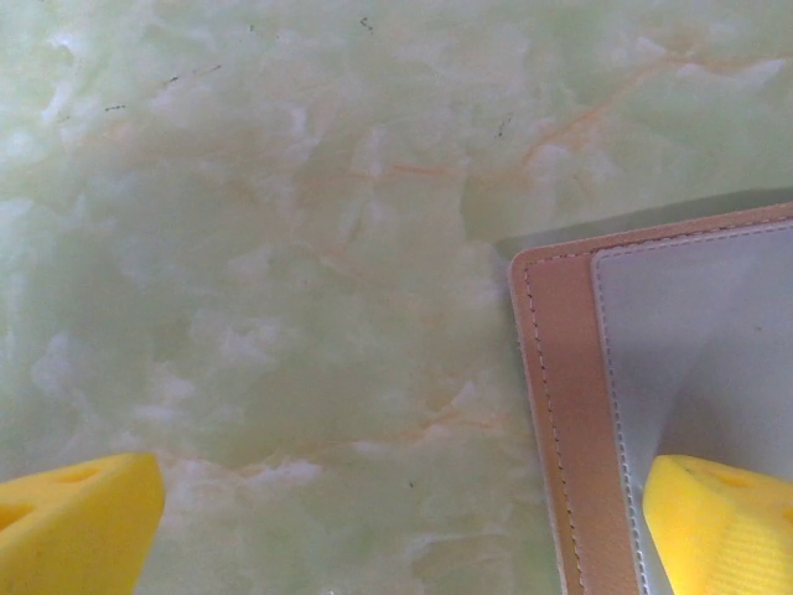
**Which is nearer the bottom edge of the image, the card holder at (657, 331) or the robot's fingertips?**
the robot's fingertips

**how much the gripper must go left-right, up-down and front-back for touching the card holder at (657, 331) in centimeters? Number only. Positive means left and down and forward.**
[-5.3, -1.7, 1.7]

